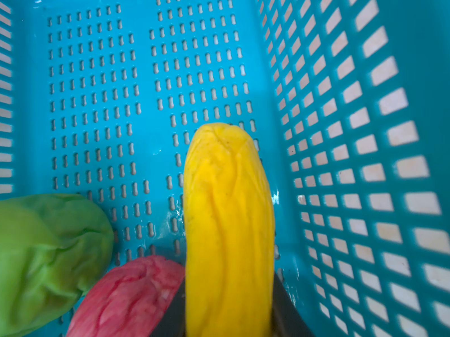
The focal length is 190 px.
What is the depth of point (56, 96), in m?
0.16
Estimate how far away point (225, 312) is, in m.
0.06
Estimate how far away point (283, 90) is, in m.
0.13
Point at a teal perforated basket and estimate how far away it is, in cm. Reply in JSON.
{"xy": [357, 87], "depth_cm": 7.4}
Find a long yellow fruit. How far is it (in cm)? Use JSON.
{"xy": [228, 200], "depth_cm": 6.7}
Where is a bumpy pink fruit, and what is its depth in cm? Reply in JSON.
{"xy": [123, 308], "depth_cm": 8.7}
